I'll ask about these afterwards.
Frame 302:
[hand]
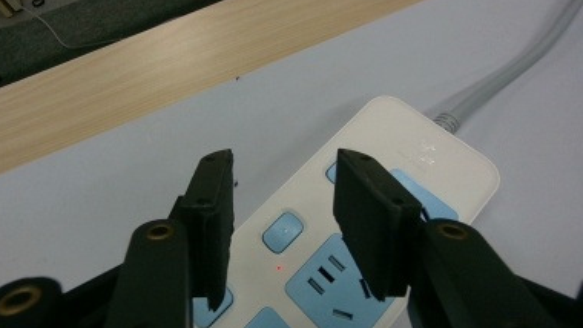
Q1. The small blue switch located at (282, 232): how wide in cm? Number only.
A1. 1.2

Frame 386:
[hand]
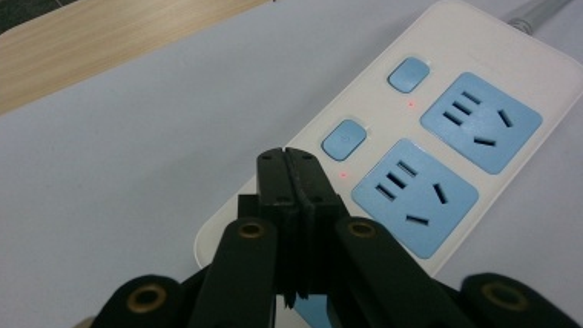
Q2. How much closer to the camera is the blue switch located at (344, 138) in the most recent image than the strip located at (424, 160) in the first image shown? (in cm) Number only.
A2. 2.2

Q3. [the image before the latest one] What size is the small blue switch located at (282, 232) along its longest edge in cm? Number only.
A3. 1.9

